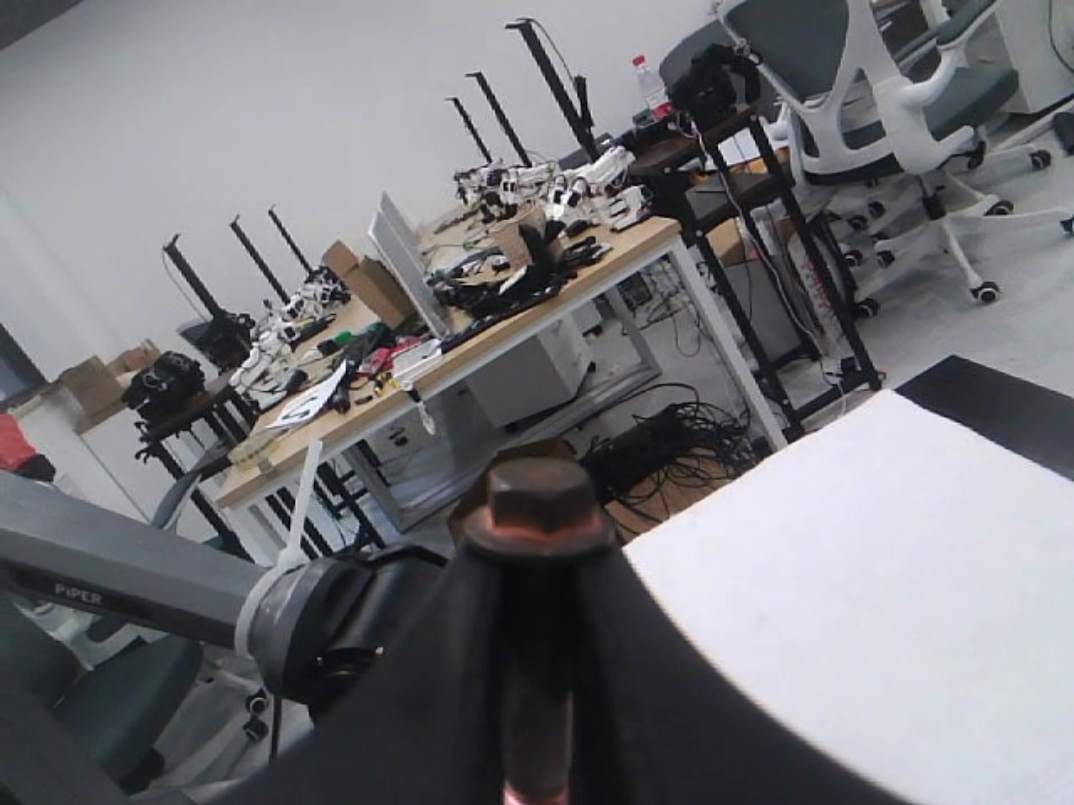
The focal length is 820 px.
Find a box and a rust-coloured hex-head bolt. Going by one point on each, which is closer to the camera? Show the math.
Box: pixel (363, 275), depth ≈ 225.3 cm
Rust-coloured hex-head bolt: pixel (542, 512), depth ≈ 10.3 cm
Compare the depths: 10.3 < 225.3
Closer: rust-coloured hex-head bolt
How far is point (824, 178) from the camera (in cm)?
249.4
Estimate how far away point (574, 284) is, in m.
1.85
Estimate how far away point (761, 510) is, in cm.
73.9
